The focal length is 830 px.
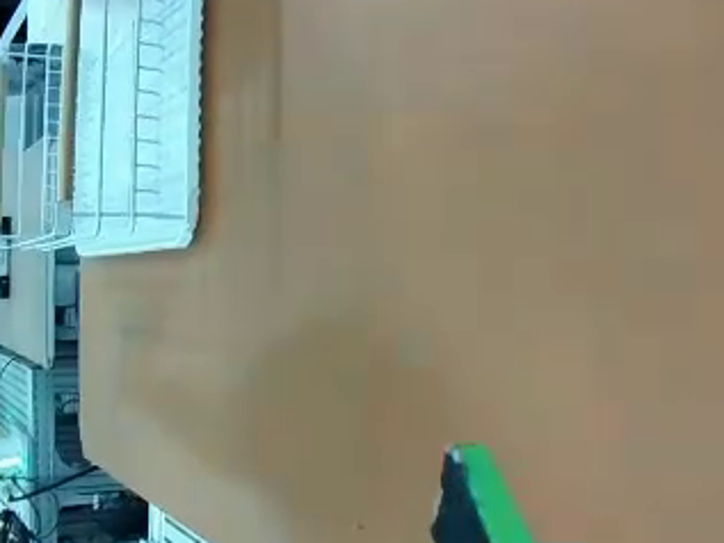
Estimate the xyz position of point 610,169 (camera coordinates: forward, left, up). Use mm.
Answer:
(391, -122, 49)

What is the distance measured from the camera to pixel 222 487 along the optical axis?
0.73 metres

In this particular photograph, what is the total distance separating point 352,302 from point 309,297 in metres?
0.06

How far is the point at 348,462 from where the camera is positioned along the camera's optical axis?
0.57 metres

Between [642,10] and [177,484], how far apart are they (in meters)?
0.66

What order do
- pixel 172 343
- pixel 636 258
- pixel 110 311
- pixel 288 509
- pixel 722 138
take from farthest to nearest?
pixel 110 311, pixel 172 343, pixel 288 509, pixel 636 258, pixel 722 138

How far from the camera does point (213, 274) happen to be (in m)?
0.77

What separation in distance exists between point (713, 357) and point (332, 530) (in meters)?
0.33

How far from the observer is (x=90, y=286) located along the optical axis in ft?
3.63

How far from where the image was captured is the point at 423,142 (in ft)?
1.68

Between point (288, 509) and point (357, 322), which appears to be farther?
point (288, 509)

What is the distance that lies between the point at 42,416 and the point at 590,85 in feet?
6.09

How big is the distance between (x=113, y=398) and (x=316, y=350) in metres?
0.51

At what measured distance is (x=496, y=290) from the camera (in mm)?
456

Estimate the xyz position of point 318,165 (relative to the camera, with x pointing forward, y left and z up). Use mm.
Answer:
(615, 31, 79)

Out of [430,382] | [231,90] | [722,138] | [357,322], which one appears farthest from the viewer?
[231,90]

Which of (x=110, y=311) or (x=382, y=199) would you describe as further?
(x=110, y=311)

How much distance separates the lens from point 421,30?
51.3 centimetres

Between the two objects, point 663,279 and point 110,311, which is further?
point 110,311

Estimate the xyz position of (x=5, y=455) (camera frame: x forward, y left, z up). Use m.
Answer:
(1.957, 0.904, -0.479)

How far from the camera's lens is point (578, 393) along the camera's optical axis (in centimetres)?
40.3

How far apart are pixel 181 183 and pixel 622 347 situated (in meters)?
0.54

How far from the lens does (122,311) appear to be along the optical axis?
99.0cm
